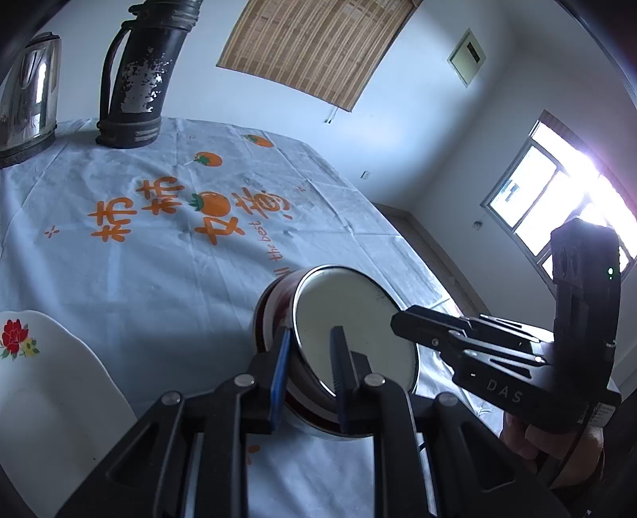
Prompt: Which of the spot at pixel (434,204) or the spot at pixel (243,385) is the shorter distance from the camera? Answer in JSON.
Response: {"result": "spot at pixel (243,385)"}

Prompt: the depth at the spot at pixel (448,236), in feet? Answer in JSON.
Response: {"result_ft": 9.4}

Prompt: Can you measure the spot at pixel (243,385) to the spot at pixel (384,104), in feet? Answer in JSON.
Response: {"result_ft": 7.9}

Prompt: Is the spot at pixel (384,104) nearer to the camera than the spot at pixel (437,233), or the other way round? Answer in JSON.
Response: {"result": "spot at pixel (384,104)"}

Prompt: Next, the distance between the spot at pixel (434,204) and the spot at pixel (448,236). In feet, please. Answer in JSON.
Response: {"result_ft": 1.6}

